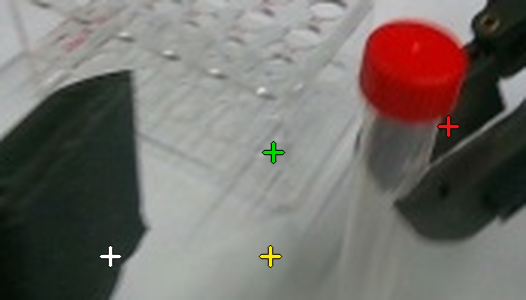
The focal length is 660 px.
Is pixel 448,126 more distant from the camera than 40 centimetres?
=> No.
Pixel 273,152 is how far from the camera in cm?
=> Roughly 32.9 centimetres.
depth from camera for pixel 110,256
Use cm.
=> Roughly 9.7 centimetres.
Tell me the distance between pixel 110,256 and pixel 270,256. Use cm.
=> Roughly 19.9 centimetres.
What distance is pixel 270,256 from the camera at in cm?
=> Roughly 29.3 centimetres.
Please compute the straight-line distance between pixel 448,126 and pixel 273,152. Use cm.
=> Roughly 16.4 centimetres.
